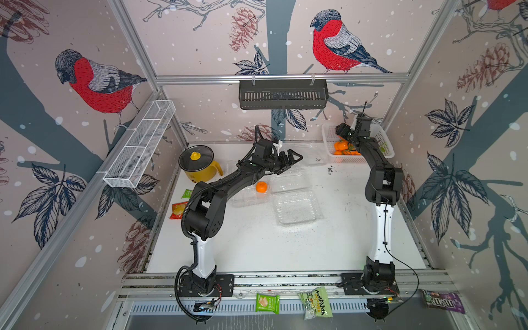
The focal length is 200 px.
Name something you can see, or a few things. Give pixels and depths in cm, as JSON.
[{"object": "yellow pot with black lid", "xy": [197, 162], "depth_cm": 108.3}, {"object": "black hanging wire basket", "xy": [308, 93], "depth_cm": 95.6}, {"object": "white wire mesh shelf", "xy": [160, 111], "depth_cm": 94.4}]
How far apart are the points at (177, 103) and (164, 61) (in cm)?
21.5
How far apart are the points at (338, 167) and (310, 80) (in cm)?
49.0
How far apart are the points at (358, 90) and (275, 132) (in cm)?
50.5
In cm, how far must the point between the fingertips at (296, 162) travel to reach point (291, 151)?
9.6
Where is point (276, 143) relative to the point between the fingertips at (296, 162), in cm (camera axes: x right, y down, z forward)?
-9.0, -8.1, -2.6
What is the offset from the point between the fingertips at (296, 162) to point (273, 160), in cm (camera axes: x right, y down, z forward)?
-10.4, -0.8, -11.4
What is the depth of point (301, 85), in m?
0.96
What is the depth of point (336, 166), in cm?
111.1
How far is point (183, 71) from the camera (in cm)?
93.2
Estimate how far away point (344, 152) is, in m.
1.11
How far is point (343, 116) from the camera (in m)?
1.16
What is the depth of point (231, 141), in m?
1.28
